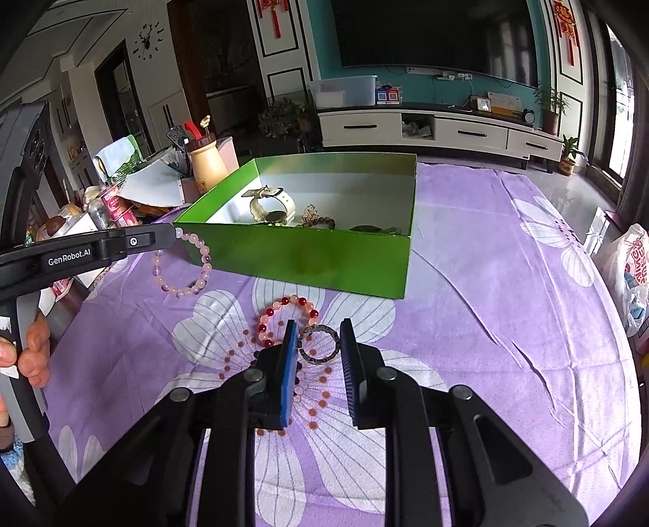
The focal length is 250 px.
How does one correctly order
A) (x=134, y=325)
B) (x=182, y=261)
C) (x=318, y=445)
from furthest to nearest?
(x=182, y=261) > (x=134, y=325) > (x=318, y=445)

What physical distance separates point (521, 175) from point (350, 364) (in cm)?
58.9

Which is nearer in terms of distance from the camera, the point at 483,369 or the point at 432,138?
the point at 483,369

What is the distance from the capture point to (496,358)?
0.161m

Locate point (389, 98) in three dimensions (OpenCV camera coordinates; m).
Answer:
(0.501, -1.209, 1.486)

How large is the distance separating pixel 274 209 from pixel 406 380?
366 mm

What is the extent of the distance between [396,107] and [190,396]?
6.236 ft

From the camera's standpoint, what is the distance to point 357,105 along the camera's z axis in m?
1.535

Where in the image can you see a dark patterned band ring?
(319, 343)

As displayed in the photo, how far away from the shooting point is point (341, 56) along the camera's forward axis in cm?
144.0

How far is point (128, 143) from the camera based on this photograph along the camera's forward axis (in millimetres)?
501

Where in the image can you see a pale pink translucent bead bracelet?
(185, 264)

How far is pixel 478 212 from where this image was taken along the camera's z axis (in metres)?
0.317

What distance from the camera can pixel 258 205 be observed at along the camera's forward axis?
34.6 cm

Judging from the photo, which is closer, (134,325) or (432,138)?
(134,325)

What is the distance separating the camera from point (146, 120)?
6.987ft

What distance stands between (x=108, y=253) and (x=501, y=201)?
0.493 m

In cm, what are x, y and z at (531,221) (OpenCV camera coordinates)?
(32.9, -6.5, 28.3)

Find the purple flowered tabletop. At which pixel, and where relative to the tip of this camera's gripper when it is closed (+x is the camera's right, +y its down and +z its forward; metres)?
(487,284), offset (0.174, -0.015, 0.091)

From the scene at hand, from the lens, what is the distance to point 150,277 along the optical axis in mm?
317
